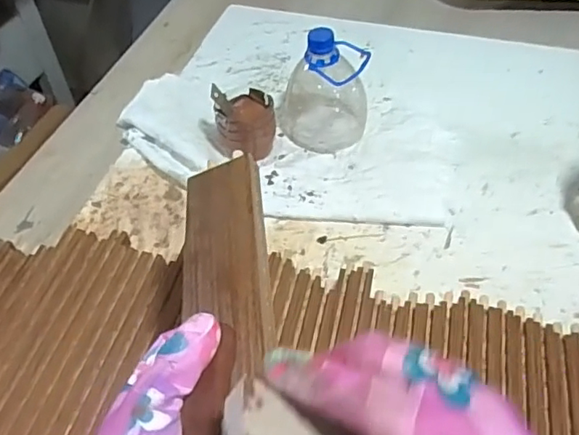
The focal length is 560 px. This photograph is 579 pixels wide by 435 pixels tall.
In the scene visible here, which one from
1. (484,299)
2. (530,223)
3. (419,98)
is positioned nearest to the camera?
(484,299)

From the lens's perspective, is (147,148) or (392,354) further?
(147,148)

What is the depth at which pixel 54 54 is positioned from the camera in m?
1.830

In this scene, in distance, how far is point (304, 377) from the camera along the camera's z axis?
22.8 centimetres

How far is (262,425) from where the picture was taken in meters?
0.224

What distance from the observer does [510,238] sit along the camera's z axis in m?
0.590

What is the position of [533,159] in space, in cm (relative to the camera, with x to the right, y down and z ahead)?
(29.2, -6.9, 66.7)

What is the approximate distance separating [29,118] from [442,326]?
4.350ft

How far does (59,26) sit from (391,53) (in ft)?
4.370

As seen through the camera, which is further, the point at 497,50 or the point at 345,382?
the point at 497,50

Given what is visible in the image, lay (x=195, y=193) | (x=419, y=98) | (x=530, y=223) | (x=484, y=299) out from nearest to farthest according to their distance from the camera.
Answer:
(x=195, y=193)
(x=484, y=299)
(x=530, y=223)
(x=419, y=98)

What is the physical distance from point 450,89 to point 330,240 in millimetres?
312

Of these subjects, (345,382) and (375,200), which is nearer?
(345,382)

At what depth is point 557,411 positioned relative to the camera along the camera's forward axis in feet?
1.376

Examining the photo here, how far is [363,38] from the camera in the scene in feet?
2.746

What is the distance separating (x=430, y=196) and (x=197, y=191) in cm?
32.6

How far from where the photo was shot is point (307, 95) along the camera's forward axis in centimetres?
66.4

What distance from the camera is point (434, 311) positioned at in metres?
0.483

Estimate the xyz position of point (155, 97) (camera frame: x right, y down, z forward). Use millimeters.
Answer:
(-183, -163, 764)

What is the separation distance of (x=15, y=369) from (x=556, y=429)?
422 mm

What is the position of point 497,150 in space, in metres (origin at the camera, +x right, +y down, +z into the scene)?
(0.254, -0.082, 0.681)

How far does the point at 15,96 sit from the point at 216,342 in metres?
1.405

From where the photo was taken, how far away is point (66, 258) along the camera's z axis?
1.736 feet
